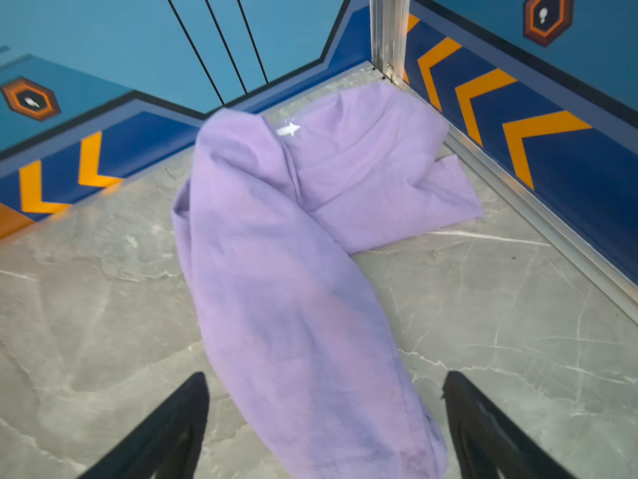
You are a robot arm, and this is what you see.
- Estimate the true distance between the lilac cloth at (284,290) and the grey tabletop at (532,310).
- 20.6 cm.
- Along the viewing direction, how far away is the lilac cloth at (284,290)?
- 23.1 cm.
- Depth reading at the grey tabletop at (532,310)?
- 21.7 cm.
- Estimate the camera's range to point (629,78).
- 19.2 cm.
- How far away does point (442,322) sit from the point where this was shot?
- 22.7 cm.
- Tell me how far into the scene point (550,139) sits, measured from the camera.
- 26.7 cm.
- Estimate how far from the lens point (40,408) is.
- 26.2 cm.
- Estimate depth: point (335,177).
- 29.0 cm.
